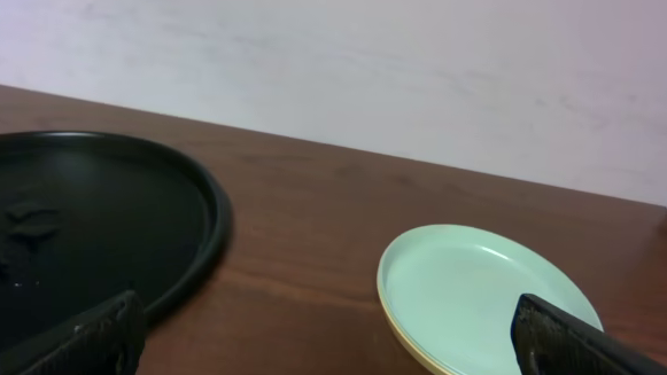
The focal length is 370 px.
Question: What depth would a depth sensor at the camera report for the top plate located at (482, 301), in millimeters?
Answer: It's 351 millimetres away.

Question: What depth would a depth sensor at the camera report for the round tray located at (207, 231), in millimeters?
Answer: It's 372 millimetres away.

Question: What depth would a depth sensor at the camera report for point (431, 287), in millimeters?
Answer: It's 353 millimetres away.

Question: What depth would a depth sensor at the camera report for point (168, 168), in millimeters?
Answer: It's 461 millimetres away.

